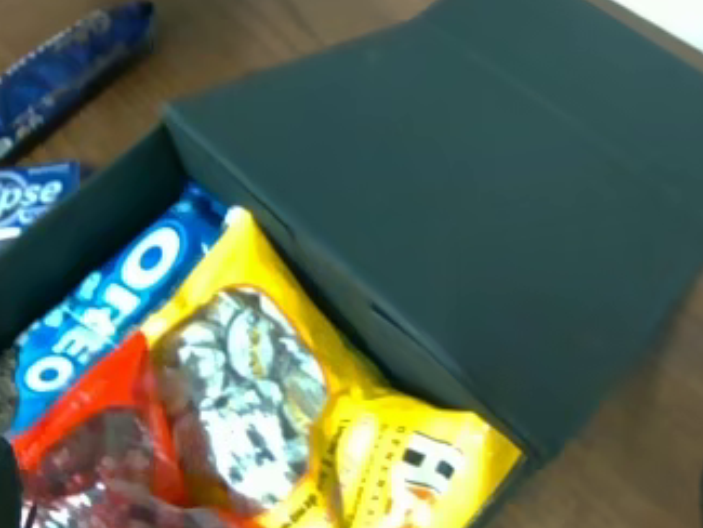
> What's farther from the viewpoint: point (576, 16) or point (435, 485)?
Point (576, 16)
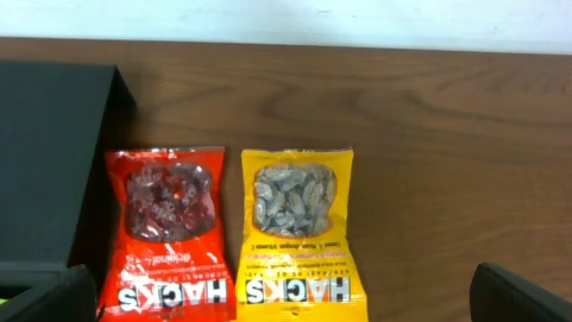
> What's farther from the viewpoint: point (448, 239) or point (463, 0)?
Point (463, 0)
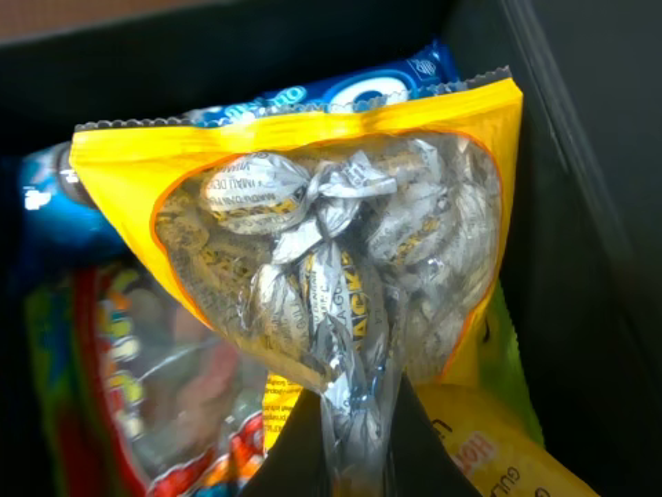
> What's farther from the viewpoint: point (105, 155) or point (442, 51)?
Point (442, 51)
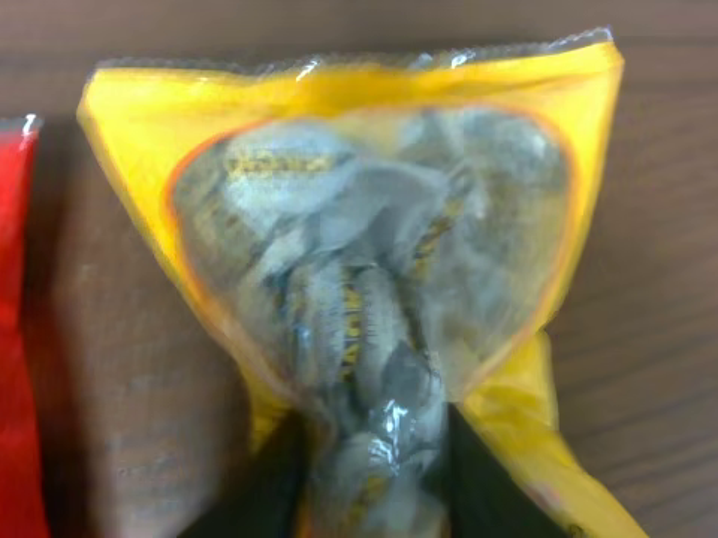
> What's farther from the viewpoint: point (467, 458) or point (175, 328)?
Point (175, 328)
